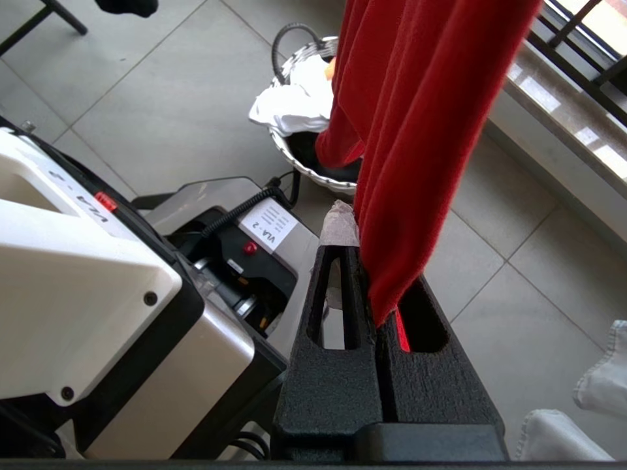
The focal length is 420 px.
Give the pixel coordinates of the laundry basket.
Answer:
[304,172]

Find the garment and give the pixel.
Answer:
(415, 130)

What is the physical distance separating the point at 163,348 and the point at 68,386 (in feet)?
0.26

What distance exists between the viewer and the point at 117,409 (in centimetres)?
31.7

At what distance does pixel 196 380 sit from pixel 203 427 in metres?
0.04

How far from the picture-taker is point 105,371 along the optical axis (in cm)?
31.7

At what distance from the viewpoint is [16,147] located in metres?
0.30

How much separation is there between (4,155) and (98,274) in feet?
0.34

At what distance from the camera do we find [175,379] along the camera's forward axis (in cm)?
31.5

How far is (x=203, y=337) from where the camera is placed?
1.033ft

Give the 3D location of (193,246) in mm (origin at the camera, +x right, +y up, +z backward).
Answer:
(-279, -26, -978)

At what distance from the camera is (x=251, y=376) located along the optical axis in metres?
0.32

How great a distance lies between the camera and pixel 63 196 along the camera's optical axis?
0.30 meters

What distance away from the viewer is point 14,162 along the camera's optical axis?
28.4cm

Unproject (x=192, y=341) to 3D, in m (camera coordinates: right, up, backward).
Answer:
(-0.091, -0.080, -0.315)

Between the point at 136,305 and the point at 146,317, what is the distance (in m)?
0.01
